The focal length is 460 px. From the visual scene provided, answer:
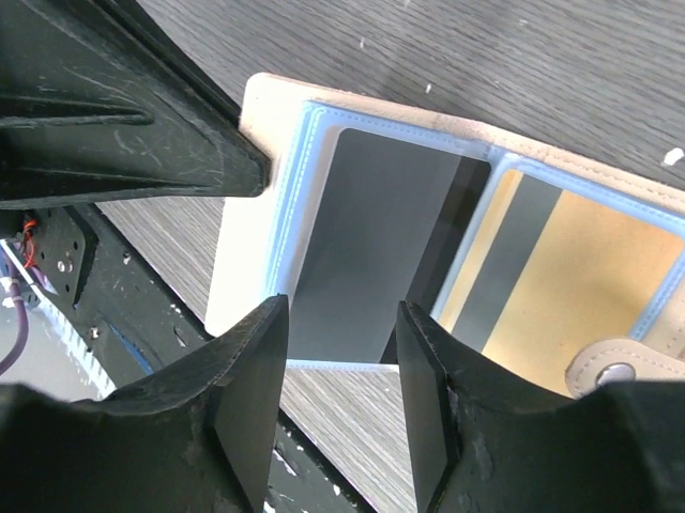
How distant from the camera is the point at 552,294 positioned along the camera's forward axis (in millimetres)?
149

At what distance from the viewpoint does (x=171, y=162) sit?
13.2 cm

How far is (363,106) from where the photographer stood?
12.7cm

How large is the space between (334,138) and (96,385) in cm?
32.2

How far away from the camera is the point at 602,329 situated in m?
0.14

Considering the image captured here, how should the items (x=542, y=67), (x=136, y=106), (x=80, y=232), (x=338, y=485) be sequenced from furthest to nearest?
(x=80, y=232) → (x=338, y=485) → (x=542, y=67) → (x=136, y=106)

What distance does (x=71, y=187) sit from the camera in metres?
0.13

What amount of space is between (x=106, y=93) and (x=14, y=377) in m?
0.46

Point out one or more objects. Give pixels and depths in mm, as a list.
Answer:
- gold credit card (585, 273): 143 mm
- card holder (259, 140): 132 mm
- grey card (371, 236): 147 mm

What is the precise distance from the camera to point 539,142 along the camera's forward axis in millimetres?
147

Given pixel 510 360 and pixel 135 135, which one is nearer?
pixel 135 135

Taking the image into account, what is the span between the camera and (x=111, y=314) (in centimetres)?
32.5

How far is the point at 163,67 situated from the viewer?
0.394 ft

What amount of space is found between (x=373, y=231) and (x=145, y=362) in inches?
9.17

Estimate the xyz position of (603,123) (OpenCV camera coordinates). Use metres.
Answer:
(0.079, -0.040, 0.138)

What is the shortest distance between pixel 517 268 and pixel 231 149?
0.326 feet

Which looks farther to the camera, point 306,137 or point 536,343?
point 536,343

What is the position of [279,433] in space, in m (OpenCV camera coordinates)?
(-0.033, 0.095, 0.247)
